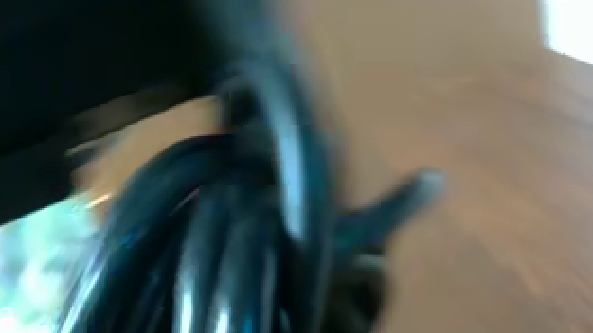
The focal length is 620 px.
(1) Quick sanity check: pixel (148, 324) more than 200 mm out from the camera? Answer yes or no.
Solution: no
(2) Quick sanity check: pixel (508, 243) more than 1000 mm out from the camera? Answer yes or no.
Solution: no
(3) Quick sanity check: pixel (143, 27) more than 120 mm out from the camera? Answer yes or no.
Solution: yes
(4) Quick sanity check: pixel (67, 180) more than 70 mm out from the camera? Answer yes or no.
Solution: yes
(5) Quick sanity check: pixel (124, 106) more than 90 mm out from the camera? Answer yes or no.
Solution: yes
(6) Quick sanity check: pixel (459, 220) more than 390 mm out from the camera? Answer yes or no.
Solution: yes
